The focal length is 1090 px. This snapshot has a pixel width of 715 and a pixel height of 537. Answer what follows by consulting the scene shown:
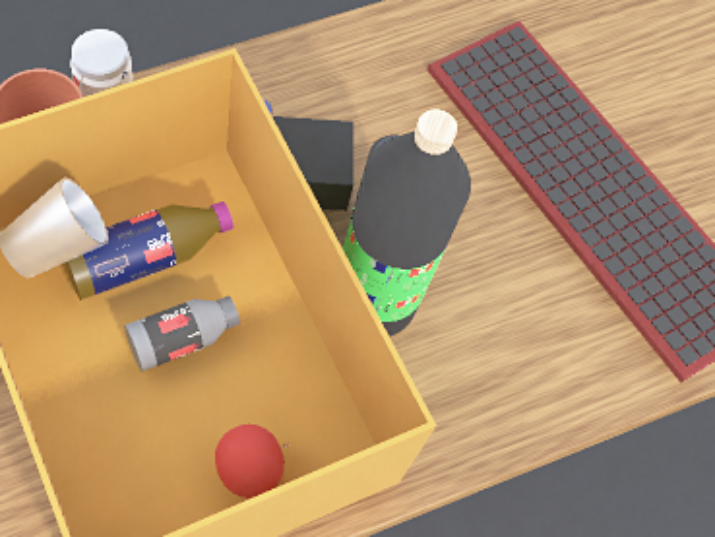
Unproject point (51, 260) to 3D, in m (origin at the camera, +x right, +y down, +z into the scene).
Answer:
(-0.280, -0.007, 0.975)

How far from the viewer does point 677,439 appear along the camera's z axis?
1912 mm

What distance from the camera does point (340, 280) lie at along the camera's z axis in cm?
95.4

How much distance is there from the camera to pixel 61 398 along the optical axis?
1.01 metres

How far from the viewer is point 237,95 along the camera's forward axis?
3.428 feet

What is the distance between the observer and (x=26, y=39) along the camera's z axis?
2092 millimetres

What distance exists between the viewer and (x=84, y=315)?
3.446ft

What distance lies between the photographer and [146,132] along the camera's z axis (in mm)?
1055

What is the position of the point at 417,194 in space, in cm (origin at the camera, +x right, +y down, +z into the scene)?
(4.6, -5.8, 86.4)

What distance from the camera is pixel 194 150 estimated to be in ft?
3.69

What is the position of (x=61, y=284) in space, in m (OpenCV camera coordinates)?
(-0.295, 0.015, 1.061)

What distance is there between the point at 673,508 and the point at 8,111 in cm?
129.6

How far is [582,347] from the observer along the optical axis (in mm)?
1115
